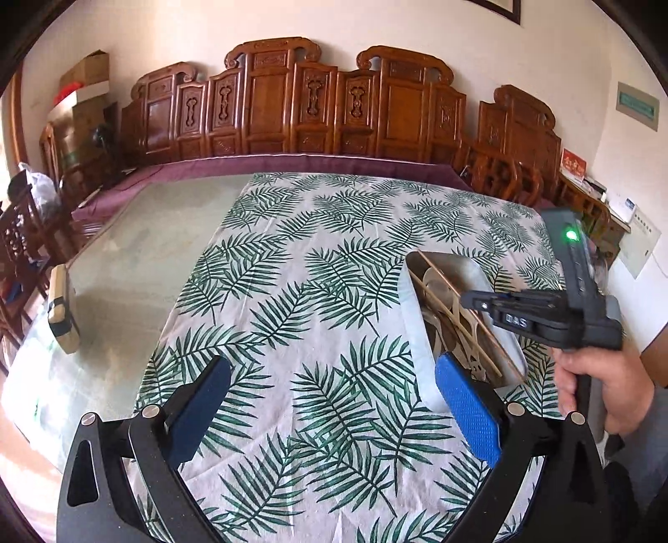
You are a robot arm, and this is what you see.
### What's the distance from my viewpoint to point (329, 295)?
34.9 cm

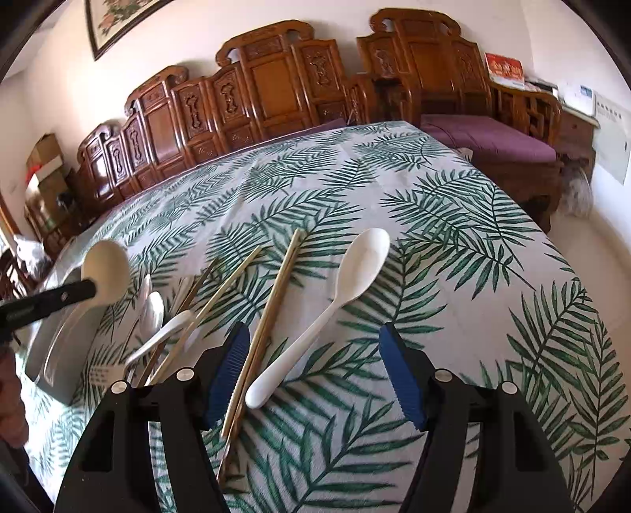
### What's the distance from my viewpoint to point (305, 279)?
19.6 cm

